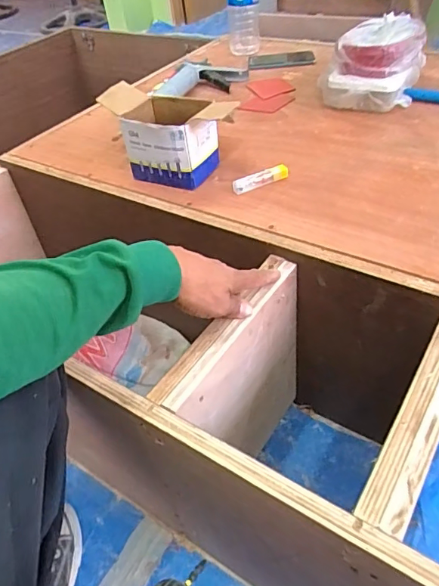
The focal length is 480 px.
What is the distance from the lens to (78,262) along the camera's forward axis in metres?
0.419

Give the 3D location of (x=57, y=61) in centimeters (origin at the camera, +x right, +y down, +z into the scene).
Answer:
(-53.9, -76.7, 157.8)

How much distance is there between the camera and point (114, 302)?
435 mm

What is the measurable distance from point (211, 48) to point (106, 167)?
578 mm

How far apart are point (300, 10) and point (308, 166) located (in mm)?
1543

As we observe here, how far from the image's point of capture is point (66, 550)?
0.672m

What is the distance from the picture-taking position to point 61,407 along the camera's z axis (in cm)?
48.8

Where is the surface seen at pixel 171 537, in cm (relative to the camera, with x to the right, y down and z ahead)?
(-6.8, 35.2, 69.9)

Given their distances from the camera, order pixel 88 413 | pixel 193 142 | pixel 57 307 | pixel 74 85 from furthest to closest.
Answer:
pixel 74 85 > pixel 193 142 > pixel 88 413 > pixel 57 307

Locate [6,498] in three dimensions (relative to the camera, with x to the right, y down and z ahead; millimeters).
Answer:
(-172, 166, 392)

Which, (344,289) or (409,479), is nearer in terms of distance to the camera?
(409,479)

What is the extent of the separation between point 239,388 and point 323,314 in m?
0.162

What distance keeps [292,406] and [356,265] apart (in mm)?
339

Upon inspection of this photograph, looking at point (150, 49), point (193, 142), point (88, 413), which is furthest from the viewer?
point (150, 49)

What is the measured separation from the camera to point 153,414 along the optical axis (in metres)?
0.485

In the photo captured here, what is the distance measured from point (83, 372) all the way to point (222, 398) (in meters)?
0.162

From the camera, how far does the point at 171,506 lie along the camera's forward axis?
645 mm

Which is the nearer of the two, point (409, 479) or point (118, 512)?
point (409, 479)

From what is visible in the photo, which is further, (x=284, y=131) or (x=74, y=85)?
(x=74, y=85)

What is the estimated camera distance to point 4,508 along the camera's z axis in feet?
1.276

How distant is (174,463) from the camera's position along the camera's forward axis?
1.681ft

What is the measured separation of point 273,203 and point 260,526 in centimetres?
42.3

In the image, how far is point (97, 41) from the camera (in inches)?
61.01
